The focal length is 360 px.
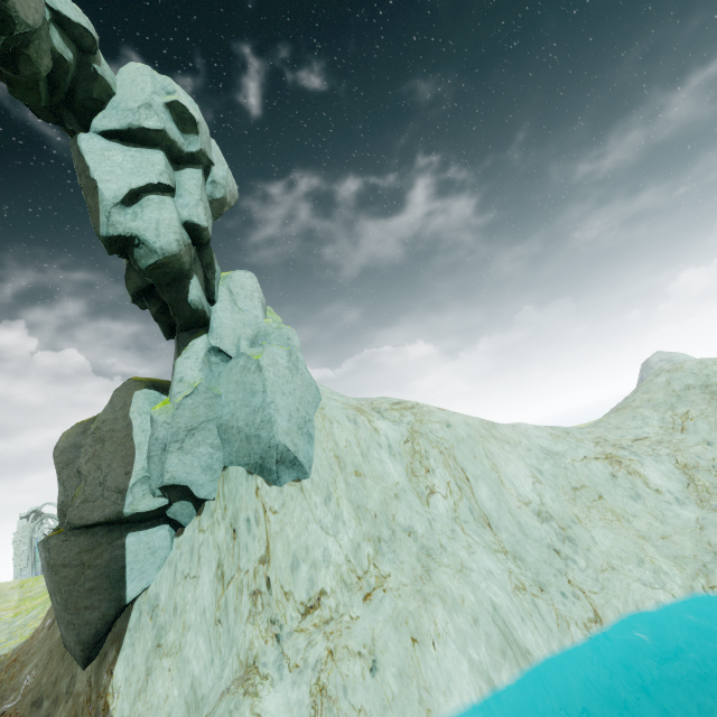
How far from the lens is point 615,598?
12.6 m

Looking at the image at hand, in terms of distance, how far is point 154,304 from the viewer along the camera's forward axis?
16.9 metres

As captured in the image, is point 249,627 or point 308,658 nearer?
point 308,658

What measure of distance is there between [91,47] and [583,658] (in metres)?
28.7

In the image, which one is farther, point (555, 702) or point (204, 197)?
point (204, 197)

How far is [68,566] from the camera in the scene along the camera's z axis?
48.3ft

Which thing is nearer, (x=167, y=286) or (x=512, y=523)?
(x=512, y=523)

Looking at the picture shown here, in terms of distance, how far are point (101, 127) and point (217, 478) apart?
1559cm

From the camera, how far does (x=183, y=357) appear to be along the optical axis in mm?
16609

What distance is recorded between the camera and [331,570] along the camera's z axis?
13.6 meters

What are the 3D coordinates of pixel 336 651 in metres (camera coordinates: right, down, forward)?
(-0.71, 9.46, 11.58)

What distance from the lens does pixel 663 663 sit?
443 inches

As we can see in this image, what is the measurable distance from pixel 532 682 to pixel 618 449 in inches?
441

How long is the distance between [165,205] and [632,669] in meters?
23.5

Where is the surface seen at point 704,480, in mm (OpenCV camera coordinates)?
(14679, 5163, 15227)

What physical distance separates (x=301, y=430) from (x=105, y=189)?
12477 mm

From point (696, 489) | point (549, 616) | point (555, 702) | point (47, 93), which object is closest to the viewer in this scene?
point (555, 702)

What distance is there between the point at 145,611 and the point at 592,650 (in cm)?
1654

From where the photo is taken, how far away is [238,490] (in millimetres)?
15586

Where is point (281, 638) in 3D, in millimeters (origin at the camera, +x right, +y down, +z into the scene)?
(-2656, 9673, 12406)

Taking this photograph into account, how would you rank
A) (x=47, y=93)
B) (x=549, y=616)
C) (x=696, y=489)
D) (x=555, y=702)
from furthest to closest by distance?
1. (x=696, y=489)
2. (x=47, y=93)
3. (x=549, y=616)
4. (x=555, y=702)

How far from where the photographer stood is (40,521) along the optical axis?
172 ft

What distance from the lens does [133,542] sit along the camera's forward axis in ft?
51.2
